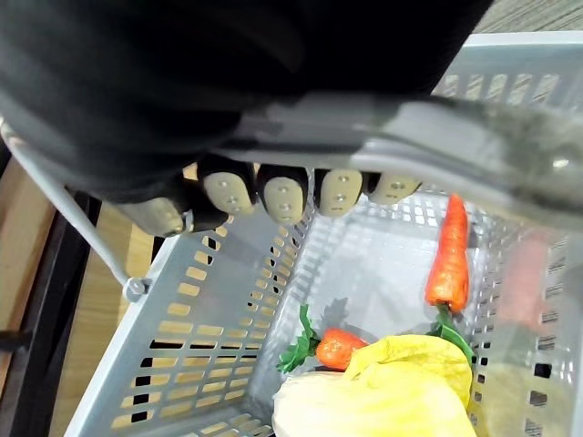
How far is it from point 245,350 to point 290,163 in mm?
274

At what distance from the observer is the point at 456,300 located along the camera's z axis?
277 mm

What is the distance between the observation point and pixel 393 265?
338 millimetres

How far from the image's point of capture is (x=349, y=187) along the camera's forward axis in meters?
0.08

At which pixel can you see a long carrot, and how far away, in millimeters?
[448,259], 297 millimeters

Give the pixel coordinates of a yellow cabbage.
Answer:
[383,392]

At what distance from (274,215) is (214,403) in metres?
0.26

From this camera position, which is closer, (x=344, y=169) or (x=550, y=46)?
(x=344, y=169)

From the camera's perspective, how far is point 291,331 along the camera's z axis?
1.101ft

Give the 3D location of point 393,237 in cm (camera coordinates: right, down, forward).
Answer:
(13.8, 1.0, 34.8)

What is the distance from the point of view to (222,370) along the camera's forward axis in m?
0.28

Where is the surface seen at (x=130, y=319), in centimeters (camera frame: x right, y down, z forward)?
(-10.1, 5.9, 18.0)

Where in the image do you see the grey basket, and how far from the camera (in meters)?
(196, 360), 0.243 meters

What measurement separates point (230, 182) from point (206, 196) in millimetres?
13

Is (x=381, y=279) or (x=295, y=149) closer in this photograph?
(x=295, y=149)

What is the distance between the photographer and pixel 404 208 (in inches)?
13.68

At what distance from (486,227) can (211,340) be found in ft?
1.00

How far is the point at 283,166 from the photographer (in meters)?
0.08

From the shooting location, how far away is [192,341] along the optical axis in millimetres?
232
